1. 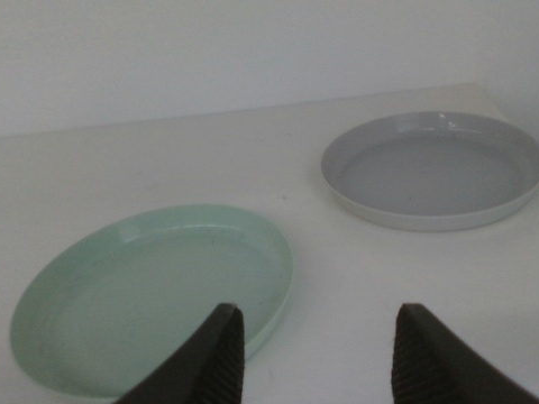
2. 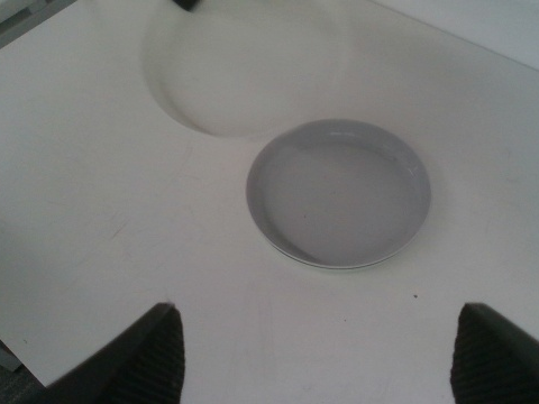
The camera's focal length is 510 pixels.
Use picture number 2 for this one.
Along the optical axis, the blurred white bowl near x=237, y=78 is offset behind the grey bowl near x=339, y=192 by 10.2 centimeters.
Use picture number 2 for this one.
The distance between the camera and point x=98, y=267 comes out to 50.7 centimeters.
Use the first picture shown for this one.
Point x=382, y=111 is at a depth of 57.2 centimeters.
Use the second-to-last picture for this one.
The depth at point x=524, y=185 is 40.2 centimeters.
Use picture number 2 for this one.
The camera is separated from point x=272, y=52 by 63.7 centimeters.
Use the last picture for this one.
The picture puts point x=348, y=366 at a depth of 42.7 centimeters.
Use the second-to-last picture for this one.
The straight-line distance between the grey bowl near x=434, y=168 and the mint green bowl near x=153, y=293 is 26.5 centimeters.
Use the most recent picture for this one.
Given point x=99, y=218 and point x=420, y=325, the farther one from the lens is point x=99, y=218.
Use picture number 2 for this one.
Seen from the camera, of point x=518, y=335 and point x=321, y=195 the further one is point x=321, y=195.
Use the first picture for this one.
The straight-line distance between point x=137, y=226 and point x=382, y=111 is 30.3 centimeters.
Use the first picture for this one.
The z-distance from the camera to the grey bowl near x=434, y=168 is 45.4 centimeters.
